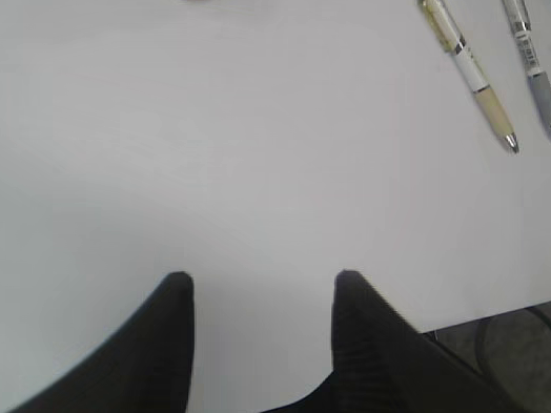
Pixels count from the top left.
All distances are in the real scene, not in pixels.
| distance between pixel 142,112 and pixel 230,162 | 2.4 in |
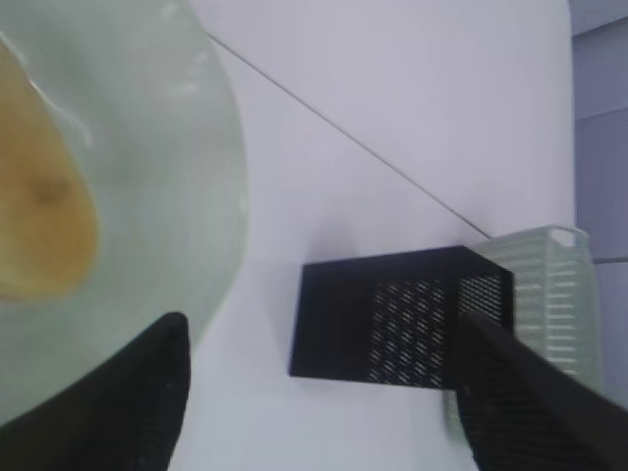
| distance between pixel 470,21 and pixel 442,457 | 18.6 in |
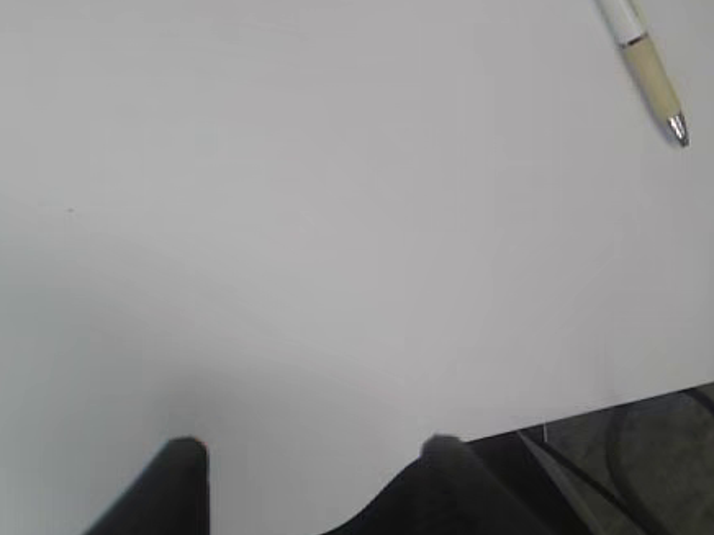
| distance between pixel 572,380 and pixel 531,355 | 0.9 in |
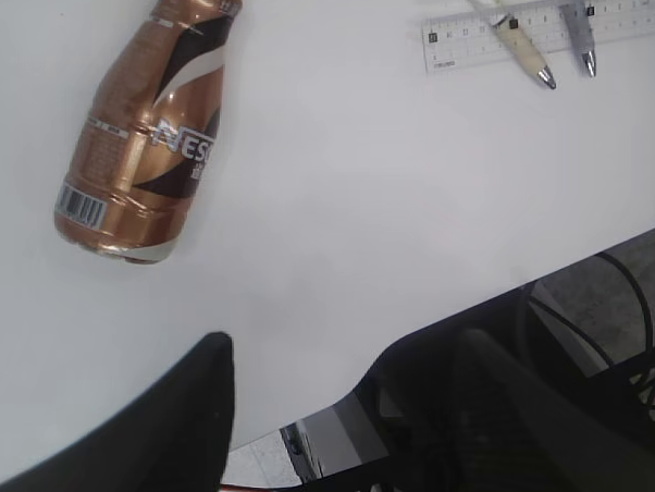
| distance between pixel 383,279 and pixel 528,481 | 10.1 in |
